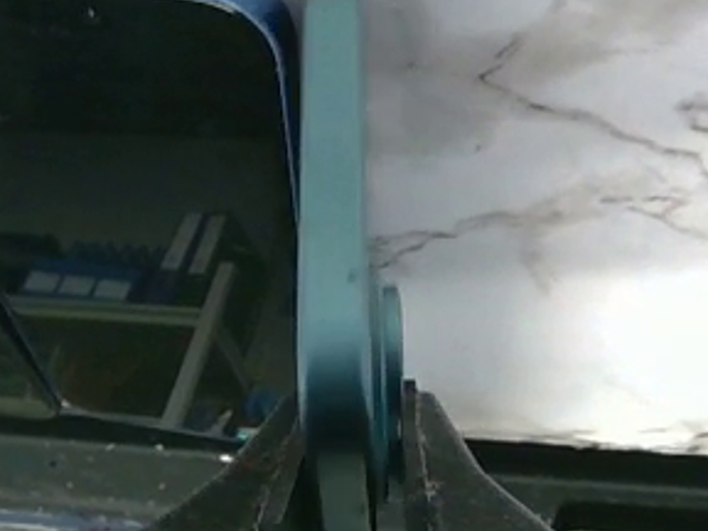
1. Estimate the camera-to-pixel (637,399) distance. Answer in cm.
21.9
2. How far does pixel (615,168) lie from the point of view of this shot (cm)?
16.1
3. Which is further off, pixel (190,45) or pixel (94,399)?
pixel (94,399)
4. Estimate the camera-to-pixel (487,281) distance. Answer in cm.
19.3
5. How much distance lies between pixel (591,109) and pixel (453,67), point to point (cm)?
2.3
